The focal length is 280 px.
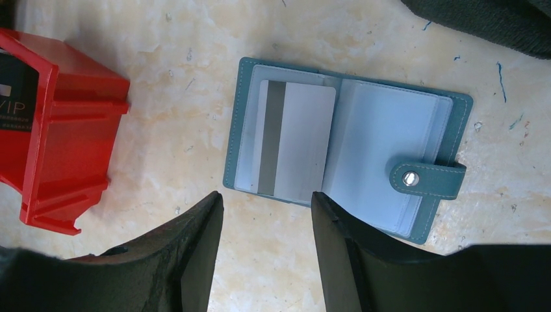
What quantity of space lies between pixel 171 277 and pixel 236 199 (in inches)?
6.97

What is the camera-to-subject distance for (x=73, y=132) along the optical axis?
237 millimetres

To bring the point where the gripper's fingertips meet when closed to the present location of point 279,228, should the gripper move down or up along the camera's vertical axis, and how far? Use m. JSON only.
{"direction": "down", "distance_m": 0.039}

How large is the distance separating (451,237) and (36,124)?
12.29 inches

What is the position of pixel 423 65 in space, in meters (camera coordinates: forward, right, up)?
(0.181, 0.096, 0.060)

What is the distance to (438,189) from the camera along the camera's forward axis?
172 mm

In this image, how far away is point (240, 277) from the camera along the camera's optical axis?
262 millimetres

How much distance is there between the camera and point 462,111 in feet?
0.571

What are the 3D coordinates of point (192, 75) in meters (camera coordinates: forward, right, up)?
(0.243, -0.072, 0.071)

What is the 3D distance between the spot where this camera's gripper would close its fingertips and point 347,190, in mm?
76

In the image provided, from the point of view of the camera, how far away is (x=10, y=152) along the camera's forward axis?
0.988 ft

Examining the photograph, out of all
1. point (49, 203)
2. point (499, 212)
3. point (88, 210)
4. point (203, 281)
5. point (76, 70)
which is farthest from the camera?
point (88, 210)

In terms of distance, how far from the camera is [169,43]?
0.246 metres

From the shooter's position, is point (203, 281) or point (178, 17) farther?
point (178, 17)

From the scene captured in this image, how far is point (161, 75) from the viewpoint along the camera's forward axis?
0.836 feet

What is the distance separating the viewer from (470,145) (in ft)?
0.589

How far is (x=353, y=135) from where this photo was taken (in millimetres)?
194

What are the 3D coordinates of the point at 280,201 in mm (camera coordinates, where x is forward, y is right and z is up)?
(226, 4, -35)

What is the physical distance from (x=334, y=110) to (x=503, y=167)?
0.112 metres

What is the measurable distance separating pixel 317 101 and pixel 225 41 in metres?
0.094

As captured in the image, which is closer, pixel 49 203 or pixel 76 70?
pixel 76 70

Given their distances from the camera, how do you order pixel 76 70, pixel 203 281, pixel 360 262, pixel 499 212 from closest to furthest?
pixel 360 262 → pixel 203 281 → pixel 499 212 → pixel 76 70

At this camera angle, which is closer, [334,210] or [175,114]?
[334,210]

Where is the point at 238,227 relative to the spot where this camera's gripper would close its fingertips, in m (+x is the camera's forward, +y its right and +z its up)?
(0.104, -0.030, -0.042)

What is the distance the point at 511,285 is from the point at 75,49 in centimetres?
35.5

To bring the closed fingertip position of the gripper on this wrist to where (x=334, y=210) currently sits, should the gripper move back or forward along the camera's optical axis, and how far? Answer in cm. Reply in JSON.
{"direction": "back", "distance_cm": 3.6}

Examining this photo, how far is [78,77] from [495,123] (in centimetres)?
29.9
